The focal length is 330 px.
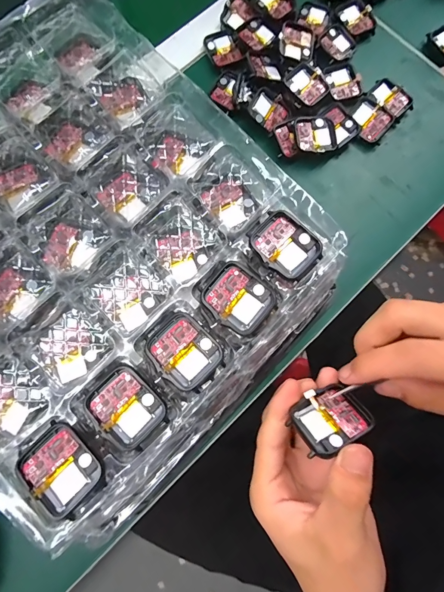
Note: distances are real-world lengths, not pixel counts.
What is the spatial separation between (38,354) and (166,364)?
81 millimetres

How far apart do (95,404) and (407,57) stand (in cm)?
47.2

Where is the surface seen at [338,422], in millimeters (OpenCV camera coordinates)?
(71, 77, 201)

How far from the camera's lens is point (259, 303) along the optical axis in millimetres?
219

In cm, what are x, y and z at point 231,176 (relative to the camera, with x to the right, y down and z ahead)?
(0.7, -8.7, 23.9)

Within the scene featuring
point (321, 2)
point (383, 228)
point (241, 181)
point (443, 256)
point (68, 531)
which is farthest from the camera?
point (443, 256)

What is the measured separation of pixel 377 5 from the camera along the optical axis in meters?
0.390

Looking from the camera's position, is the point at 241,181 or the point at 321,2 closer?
the point at 241,181

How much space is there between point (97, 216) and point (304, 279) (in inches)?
5.82

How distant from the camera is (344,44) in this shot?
1.180ft

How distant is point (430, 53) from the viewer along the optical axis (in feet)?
1.198

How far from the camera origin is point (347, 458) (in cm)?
18.1

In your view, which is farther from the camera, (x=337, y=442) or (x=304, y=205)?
(x=304, y=205)

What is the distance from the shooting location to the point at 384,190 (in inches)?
13.36

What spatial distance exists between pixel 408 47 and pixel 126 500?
1.711ft

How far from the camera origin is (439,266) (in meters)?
1.120

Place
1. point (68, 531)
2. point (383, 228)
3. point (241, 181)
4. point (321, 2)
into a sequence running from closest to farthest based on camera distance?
1. point (68, 531)
2. point (241, 181)
3. point (383, 228)
4. point (321, 2)

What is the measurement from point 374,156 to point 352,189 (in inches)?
1.73

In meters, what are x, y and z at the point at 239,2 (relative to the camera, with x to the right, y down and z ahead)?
(0.019, -0.325, 0.364)

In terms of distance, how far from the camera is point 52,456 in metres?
0.192

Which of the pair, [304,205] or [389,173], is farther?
[389,173]

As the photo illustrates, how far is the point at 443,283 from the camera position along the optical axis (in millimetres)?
1123

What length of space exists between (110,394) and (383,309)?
0.566 ft
